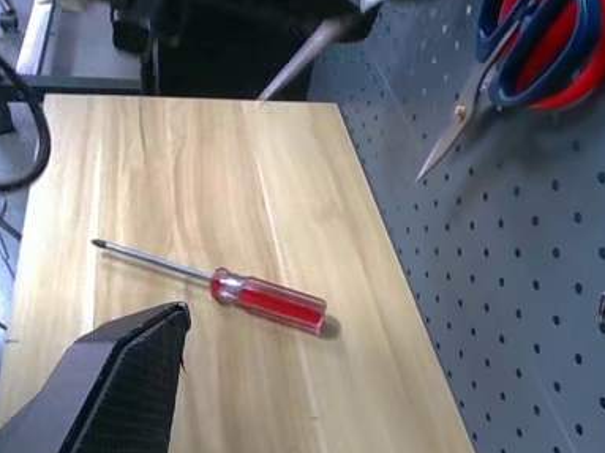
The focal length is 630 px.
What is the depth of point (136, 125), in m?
0.568
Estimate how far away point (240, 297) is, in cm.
43.4
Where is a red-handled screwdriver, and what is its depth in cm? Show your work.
Pixel: (302, 311)
Opposite edges: (94, 244), (323, 317)
Span in pixels = √((323 − 94)² + (317 − 244)²) = 240 px
Real span ≈ 17.7 cm
Distance = focal length × real span / span in pixels = 630 × 17.7 / 240 = 46.5 cm
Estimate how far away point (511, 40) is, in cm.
29.8
